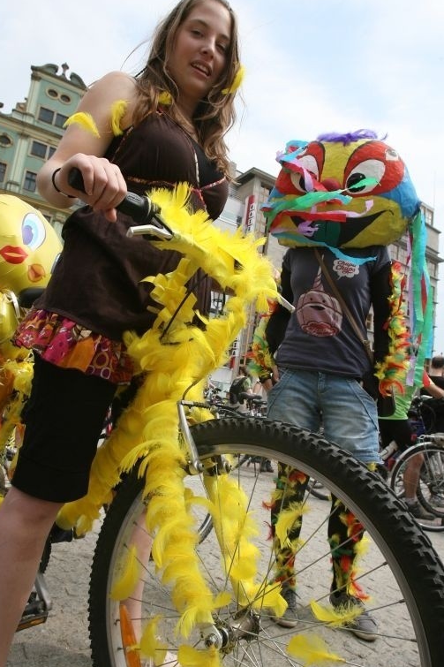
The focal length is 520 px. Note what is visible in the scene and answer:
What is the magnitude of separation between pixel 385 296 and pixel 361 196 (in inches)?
18.5

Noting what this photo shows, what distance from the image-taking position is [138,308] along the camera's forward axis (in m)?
1.33

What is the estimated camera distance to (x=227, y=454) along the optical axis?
1186mm

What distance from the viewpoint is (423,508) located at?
4815 millimetres

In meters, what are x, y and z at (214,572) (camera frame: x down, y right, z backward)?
(0.64, -0.02, -1.36)

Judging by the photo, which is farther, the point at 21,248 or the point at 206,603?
the point at 21,248

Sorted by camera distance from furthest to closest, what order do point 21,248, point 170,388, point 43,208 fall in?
point 43,208, point 21,248, point 170,388

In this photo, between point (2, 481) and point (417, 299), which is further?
point (417, 299)

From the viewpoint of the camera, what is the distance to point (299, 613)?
6.80 feet

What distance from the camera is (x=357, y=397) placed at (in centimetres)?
220

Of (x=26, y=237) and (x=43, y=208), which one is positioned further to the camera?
(x=43, y=208)

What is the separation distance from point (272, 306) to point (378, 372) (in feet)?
2.14

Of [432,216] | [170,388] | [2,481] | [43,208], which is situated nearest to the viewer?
[170,388]

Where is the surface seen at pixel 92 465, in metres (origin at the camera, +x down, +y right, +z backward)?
(0.36, -0.35, -1.38)

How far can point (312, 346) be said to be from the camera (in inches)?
89.6

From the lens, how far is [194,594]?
105 centimetres

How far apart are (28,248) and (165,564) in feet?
5.63

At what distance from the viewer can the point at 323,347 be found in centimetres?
226

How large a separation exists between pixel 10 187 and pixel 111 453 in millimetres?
33566

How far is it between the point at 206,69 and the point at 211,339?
0.85 metres

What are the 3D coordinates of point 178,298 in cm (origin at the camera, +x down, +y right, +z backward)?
(-9, -11, -129)

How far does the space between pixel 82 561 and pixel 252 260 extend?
1905 millimetres

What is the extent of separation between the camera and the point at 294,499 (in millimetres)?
1379
